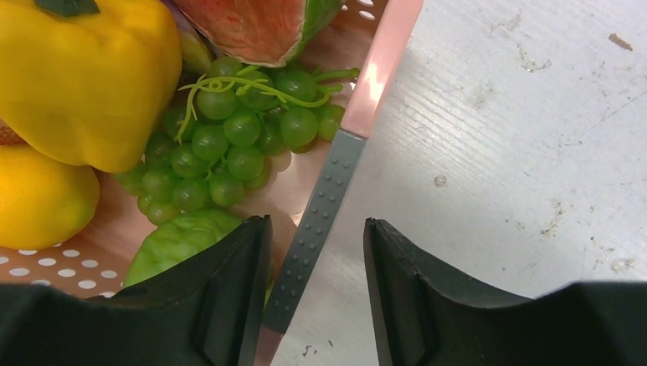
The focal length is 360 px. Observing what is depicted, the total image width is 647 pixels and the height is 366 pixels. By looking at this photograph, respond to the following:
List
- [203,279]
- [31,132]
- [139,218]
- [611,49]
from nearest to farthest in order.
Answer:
1. [203,279]
2. [31,132]
3. [611,49]
4. [139,218]

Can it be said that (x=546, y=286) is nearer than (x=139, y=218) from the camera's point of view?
Yes

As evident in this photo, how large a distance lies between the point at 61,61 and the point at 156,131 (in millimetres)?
63

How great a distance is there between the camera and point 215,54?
0.202m

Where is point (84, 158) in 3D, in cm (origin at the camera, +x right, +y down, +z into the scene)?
(-11.9, -1.2, 17.9)

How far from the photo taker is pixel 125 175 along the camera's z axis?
204 millimetres

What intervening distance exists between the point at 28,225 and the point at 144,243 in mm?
82

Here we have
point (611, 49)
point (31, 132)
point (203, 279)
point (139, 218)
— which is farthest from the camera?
point (139, 218)

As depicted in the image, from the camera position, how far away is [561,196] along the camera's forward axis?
0.618ft

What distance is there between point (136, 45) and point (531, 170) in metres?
0.197

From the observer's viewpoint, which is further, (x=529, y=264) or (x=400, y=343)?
(x=529, y=264)

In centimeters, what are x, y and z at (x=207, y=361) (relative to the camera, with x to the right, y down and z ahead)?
(-2.3, 3.5, 7.1)

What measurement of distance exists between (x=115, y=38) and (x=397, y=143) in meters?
0.142

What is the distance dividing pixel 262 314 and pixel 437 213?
113 mm

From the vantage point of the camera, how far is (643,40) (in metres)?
0.175

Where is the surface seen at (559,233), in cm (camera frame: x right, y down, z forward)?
(12.5, 2.7, 19.0)

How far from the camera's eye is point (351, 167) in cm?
12.7

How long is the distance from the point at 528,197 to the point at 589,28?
90 millimetres

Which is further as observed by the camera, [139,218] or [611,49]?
[139,218]

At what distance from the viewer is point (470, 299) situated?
66 millimetres

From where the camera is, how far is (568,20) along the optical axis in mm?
181

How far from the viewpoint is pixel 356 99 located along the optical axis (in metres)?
0.123

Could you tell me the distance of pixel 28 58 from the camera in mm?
130
